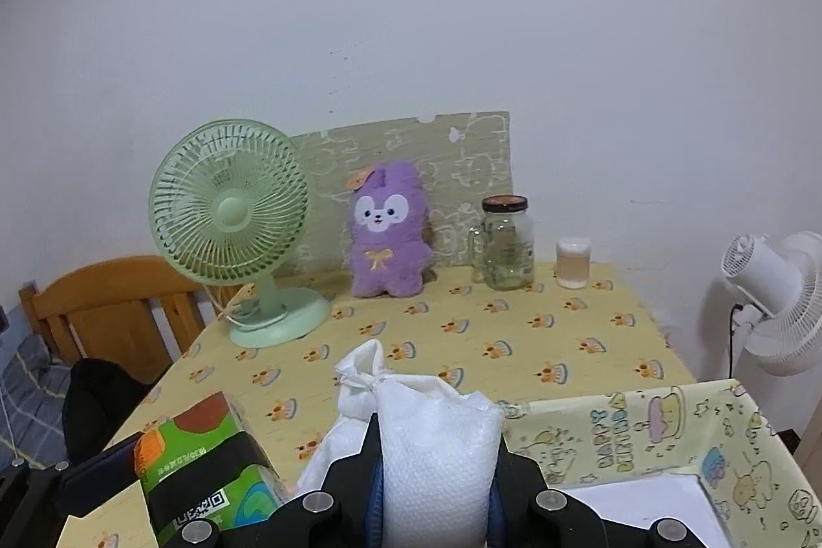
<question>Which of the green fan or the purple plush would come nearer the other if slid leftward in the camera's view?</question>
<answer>the purple plush</answer>
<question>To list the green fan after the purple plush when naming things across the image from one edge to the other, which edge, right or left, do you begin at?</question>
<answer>right</answer>
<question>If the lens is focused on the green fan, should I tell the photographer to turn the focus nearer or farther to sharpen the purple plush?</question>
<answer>farther</answer>
